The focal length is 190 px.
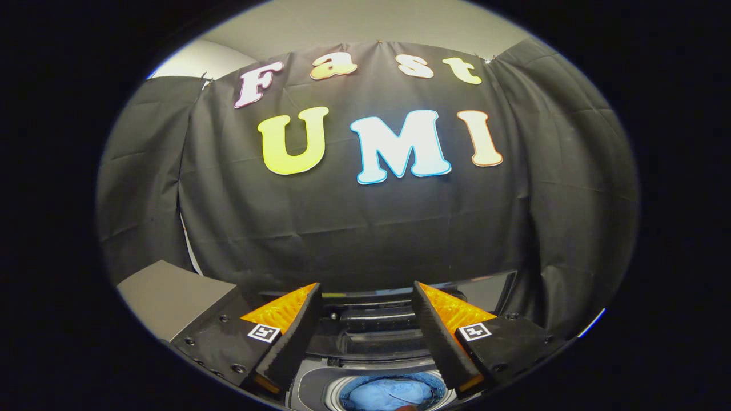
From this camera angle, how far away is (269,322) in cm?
7.7

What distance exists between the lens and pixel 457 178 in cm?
66.4

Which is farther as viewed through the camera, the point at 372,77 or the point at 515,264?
the point at 515,264

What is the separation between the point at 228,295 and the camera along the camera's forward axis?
192mm

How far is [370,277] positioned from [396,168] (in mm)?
503

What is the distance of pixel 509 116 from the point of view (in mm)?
609

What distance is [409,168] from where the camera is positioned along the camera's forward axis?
0.665 metres

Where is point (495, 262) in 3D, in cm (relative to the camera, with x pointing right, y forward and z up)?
(60.0, 72.5, -27.3)

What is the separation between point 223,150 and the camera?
0.589m

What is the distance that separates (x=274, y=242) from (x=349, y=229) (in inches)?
12.63

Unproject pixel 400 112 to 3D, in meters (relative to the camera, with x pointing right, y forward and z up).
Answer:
(0.119, 0.639, 0.463)

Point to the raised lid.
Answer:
[485,290]

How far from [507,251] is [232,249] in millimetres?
1275

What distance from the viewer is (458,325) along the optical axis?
7.7 cm

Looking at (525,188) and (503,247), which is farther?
(503,247)

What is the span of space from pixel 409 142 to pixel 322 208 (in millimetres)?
434

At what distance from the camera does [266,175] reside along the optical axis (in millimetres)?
660
